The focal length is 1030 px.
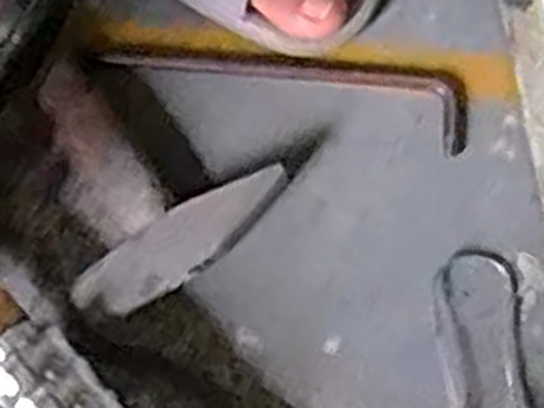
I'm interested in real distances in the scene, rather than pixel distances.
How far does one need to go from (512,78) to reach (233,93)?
0.139 m

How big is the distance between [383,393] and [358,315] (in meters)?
0.039

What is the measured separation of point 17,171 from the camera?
0.525 meters

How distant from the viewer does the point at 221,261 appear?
0.512 m

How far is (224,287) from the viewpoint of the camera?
510 millimetres

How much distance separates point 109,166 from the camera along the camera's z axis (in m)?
0.497

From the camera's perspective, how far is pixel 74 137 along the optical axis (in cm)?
50.9

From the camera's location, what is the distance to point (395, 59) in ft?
1.686

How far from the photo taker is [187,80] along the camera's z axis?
51.8 cm

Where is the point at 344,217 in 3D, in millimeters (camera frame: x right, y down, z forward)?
(36, 7, 508)

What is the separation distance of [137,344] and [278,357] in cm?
6.8

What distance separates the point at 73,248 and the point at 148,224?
0.047 metres

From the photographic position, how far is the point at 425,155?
0.502m

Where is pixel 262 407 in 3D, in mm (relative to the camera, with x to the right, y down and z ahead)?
(-4, 96, 494)

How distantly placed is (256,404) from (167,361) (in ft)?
0.155

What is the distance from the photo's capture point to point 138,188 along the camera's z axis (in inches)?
19.33

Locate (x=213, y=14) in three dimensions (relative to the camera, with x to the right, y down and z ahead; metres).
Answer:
(-0.029, -0.093, 0.508)

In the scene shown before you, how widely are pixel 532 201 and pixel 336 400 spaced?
0.134 metres
